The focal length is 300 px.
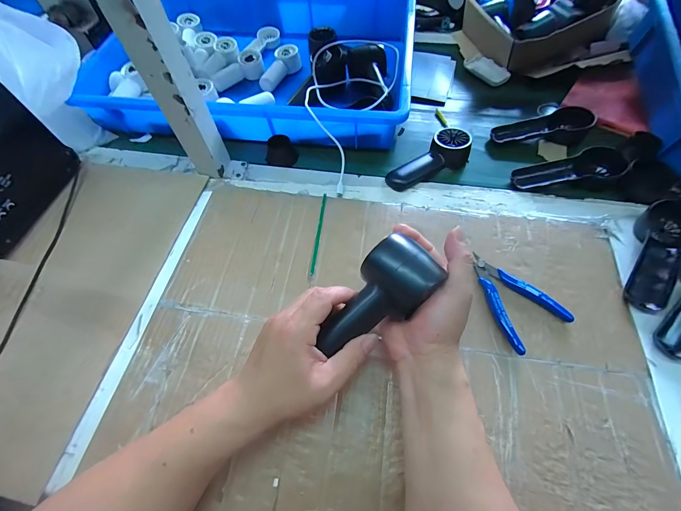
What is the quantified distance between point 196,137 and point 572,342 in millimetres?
527

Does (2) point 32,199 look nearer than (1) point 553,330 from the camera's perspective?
No

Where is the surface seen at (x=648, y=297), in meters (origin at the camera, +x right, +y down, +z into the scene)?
(0.354, 0.048, 0.350)

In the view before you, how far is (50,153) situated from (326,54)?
18.05 inches

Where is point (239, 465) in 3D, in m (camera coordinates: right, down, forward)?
(-0.097, 0.201, 0.292)

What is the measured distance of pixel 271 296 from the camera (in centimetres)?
37.9

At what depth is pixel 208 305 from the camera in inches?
14.62

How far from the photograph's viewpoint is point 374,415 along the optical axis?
0.31 metres

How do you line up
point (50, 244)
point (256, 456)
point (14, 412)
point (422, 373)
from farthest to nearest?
point (50, 244)
point (14, 412)
point (256, 456)
point (422, 373)

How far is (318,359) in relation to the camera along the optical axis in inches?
10.21

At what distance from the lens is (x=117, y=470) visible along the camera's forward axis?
244 mm

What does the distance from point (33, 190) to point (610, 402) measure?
761mm

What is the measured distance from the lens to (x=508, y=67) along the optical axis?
1.920ft

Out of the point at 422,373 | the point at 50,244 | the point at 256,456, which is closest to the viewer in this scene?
the point at 422,373

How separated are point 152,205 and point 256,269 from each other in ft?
0.65

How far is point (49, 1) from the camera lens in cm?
61.9

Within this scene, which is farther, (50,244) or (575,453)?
(50,244)

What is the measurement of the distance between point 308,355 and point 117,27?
37.5cm

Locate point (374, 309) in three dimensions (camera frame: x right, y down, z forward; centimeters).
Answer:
(3.1, 4.9, 27.7)

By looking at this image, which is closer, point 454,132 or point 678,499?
point 678,499

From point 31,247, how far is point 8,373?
0.582ft

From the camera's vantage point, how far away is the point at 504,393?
31.6cm

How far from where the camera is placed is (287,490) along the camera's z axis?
28.3 centimetres
